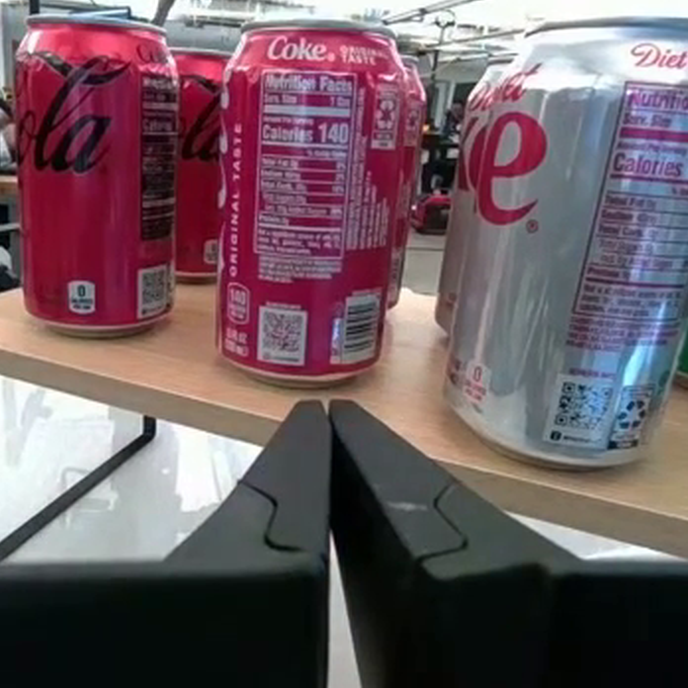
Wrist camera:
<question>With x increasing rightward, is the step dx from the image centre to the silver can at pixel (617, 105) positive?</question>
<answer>yes</answer>
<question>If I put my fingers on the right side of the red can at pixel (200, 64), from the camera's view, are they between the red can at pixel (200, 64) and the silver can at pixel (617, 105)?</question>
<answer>yes</answer>
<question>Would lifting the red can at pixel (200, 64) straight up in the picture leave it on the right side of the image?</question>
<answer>no</answer>
